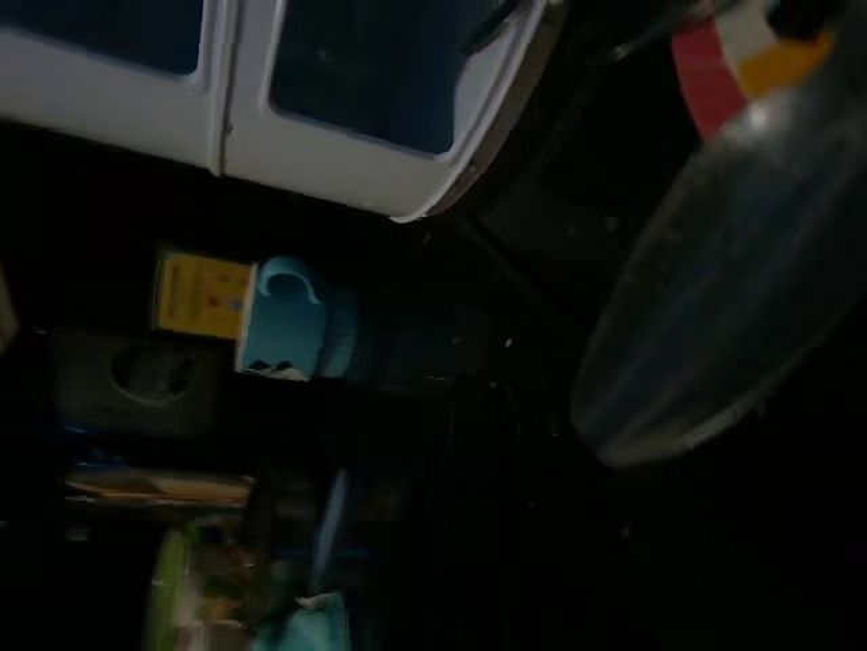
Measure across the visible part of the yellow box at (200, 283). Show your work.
True span ≈ 7.6 cm
Edge pixels: (192, 333), (206, 256)
Span in the image = √((206 − 192)² + (333 − 256)²) = 78 px
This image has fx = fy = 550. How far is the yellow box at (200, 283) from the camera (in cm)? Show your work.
Depth = focal length × true span / span in the image = 550 × 7.6 / 78 = 53.6 cm
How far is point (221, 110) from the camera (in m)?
0.217
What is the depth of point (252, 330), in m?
0.405
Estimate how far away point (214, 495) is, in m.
0.526
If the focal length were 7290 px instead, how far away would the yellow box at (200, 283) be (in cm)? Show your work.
Depth = focal length × true span / span in the image = 7290 × 7.6 / 78 = 710.3 cm
